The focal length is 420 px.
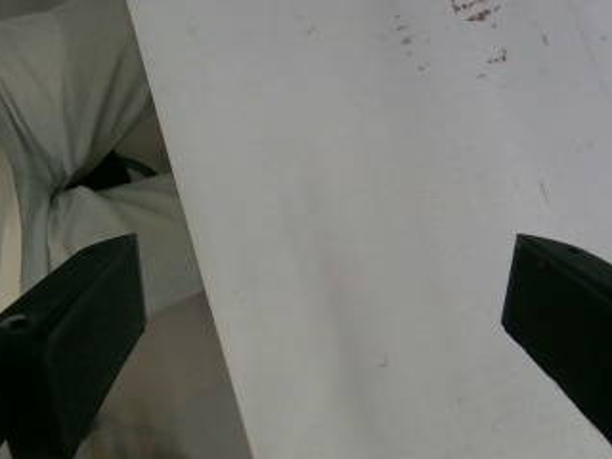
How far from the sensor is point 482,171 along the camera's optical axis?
0.287 meters

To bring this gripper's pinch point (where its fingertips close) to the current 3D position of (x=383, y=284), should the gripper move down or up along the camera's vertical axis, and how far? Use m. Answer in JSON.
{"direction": "down", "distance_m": 0.030}

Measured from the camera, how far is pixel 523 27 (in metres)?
0.297

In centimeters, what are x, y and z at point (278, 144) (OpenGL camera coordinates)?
(-2.0, 6.0, -29.1)

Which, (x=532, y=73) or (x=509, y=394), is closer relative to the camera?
(x=509, y=394)

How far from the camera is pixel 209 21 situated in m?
0.300

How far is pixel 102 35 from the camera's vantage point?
0.442 metres

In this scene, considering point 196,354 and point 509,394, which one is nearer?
point 509,394

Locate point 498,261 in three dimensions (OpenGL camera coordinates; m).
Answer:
(0.127, -0.021, -0.281)

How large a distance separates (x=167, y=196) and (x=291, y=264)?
0.207 m

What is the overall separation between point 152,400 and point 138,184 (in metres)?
0.642

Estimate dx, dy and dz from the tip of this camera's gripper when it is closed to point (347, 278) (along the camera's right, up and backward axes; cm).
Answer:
(2.4, -2.6, -16.9)

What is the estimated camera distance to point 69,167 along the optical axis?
0.477 metres

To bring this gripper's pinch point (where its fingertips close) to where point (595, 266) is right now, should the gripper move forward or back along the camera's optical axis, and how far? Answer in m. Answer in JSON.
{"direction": "back", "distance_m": 0.031}

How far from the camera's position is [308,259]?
0.928 feet

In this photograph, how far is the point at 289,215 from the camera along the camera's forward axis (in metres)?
0.286

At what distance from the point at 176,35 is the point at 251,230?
0.508 ft

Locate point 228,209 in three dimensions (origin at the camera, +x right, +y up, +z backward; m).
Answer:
(-0.054, 0.014, -0.287)

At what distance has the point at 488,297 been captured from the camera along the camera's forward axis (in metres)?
0.279

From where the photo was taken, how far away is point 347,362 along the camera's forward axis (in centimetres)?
27.6

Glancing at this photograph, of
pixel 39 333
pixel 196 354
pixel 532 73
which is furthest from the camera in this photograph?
pixel 196 354

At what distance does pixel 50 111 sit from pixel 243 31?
27.1 cm

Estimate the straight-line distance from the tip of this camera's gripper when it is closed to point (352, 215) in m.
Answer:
0.176

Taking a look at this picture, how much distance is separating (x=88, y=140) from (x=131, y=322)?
461 millimetres

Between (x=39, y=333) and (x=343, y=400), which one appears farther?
(x=343, y=400)

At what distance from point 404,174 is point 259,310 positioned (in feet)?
0.443

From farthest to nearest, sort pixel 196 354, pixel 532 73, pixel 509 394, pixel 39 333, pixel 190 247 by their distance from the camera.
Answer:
1. pixel 196 354
2. pixel 190 247
3. pixel 532 73
4. pixel 509 394
5. pixel 39 333
